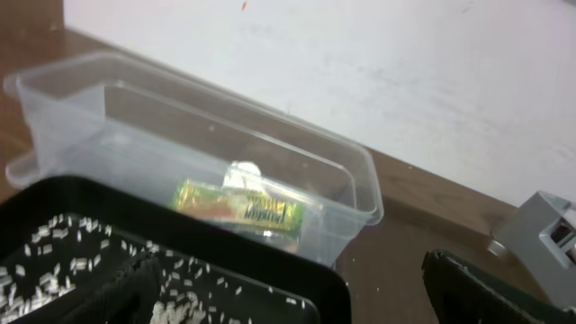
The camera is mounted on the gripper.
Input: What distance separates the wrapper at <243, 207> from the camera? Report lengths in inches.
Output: approx. 10.4 in
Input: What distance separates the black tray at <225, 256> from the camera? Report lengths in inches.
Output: approx. 10.5 in
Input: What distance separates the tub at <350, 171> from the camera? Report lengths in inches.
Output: approx. 13.8 in
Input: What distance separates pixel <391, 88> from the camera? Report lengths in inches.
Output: approx. 22.5 in
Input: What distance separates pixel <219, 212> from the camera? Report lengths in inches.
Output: approx. 11.0 in
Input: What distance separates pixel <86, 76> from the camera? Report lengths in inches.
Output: approx. 12.1 in
